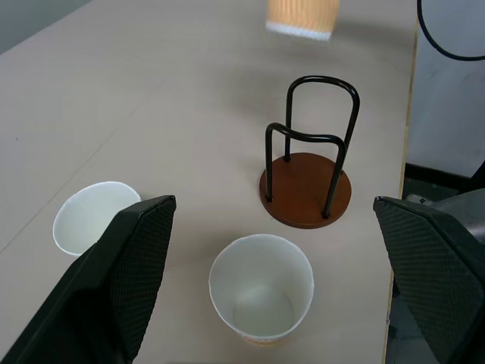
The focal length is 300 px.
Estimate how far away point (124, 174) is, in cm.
38.7
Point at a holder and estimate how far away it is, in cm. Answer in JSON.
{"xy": [308, 182], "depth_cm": 34.4}
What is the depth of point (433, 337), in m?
0.072
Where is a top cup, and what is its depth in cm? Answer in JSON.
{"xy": [86, 214], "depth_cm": 27.2}
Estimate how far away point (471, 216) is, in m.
0.396
